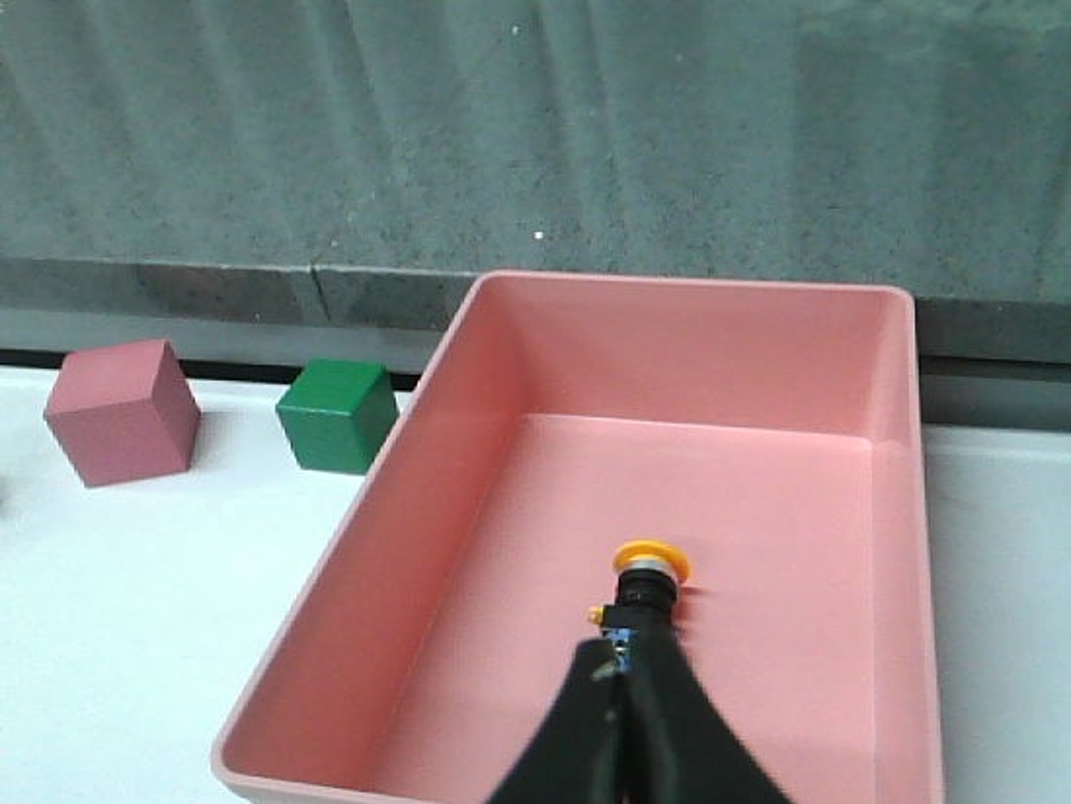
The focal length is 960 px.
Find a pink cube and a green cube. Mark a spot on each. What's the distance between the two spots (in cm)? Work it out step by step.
Pink cube: pixel (123, 414), depth: about 55.7 cm
Green cube: pixel (336, 410), depth: about 54.5 cm
Offset in the image plane: about 12.5 cm
Depth offset = 55.7 - 54.5 = 1.2 cm
Straight-line distance = sqrt(offset in the image plane^2 + depth offset^2) = sqrt(12.5^2 + 1.2^2) = 12.6 cm
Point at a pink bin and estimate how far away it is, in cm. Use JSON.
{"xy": [734, 420], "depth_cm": 57.9}
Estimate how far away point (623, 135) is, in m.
0.69
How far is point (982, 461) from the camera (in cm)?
55.6
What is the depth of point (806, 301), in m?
0.52
